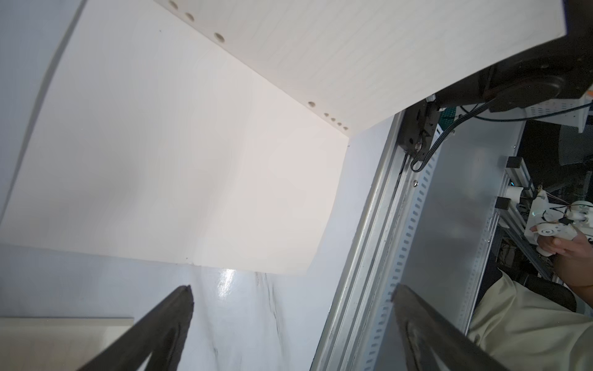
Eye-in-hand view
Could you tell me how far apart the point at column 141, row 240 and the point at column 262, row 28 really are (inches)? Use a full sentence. The real-world distance between the point at column 141, row 240 and the point at column 262, row 28 is approximately 6.0 inches.
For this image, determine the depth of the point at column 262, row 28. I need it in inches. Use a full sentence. In this image, the depth of the point at column 262, row 28 is roughly 5.1 inches.
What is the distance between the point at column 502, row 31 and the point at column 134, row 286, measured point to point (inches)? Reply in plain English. Straight-line distance, the point at column 502, row 31 to the point at column 134, row 286: 10.4 inches.
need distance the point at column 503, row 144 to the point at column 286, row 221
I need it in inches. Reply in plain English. Straight-line distance, the point at column 503, row 144 to the point at column 286, row 221: 25.8 inches.
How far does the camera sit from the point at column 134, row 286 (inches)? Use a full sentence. Relative to the camera, the point at column 134, row 286 sits at a depth of 5.5 inches.
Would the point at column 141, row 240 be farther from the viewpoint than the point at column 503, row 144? No.
